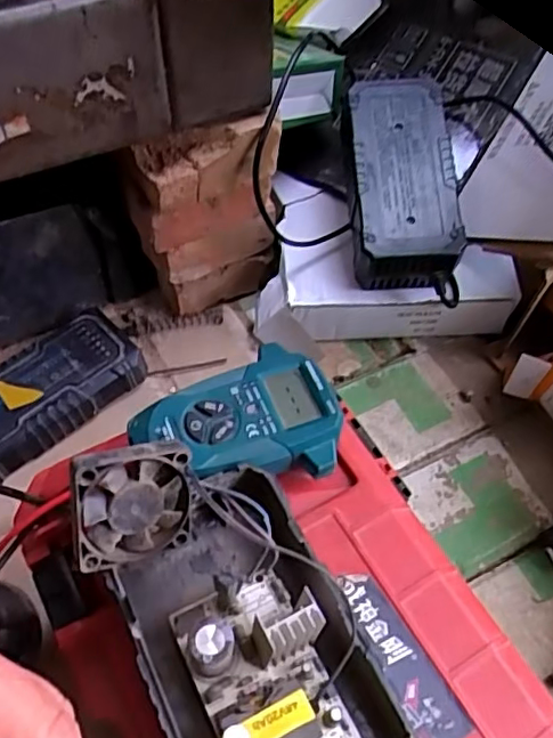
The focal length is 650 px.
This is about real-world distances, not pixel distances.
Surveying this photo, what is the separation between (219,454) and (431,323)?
0.337 meters

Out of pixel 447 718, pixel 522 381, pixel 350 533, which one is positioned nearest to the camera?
pixel 447 718

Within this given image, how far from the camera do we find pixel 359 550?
0.325 metres

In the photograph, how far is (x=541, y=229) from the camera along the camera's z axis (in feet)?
1.749

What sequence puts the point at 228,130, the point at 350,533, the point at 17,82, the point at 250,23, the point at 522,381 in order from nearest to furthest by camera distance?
1. the point at 350,533
2. the point at 17,82
3. the point at 250,23
4. the point at 228,130
5. the point at 522,381

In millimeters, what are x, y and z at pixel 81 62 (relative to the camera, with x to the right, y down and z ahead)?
(-118, -186, 397)

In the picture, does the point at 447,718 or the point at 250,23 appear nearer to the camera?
the point at 447,718

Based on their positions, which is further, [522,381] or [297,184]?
[297,184]

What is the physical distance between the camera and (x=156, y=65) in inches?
16.77

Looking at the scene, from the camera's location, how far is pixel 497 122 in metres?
0.630

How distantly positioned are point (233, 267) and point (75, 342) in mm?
159

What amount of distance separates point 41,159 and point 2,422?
0.213 metres

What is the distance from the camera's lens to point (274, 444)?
12.88 inches

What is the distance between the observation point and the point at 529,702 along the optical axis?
0.951 ft

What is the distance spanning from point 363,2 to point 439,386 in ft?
1.225

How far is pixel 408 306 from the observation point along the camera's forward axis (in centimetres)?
57.6

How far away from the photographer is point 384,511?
336 mm

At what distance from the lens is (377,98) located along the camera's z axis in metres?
0.576

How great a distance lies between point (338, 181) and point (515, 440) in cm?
30.4

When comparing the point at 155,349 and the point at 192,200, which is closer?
the point at 192,200

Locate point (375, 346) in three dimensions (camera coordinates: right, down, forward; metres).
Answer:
(0.094, -0.022, 0.622)

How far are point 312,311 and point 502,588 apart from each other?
0.883 ft

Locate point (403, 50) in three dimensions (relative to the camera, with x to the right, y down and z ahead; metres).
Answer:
(0.129, -0.323, 0.668)
